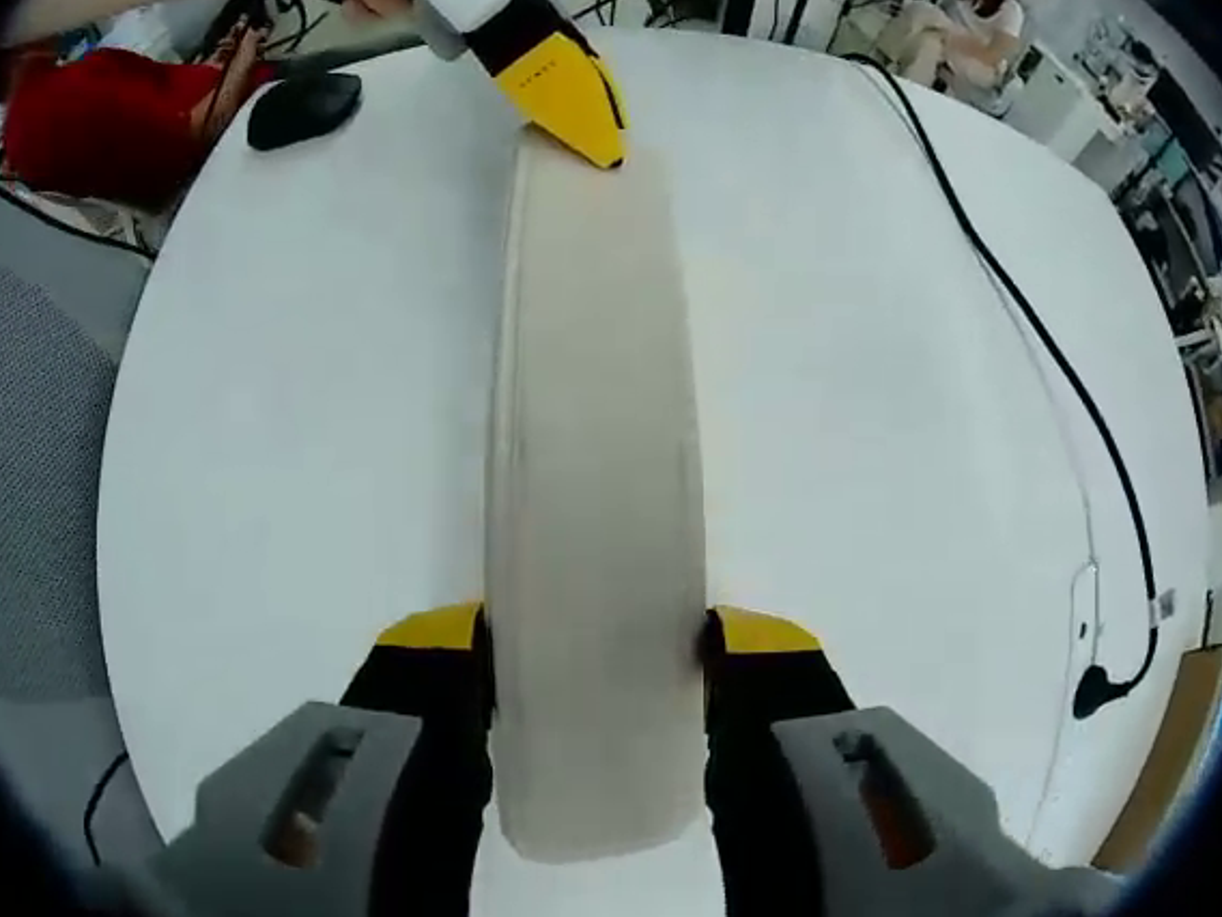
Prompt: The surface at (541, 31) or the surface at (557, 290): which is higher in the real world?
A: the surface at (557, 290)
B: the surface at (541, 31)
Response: B

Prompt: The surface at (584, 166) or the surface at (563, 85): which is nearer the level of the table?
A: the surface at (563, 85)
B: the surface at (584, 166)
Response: B

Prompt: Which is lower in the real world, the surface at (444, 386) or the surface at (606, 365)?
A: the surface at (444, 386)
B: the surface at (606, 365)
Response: A

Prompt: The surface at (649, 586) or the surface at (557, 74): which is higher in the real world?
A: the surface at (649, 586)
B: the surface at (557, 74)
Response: B

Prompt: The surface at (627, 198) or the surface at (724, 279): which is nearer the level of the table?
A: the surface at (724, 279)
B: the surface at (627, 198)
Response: A

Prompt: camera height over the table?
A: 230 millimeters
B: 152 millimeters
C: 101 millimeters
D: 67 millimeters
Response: B

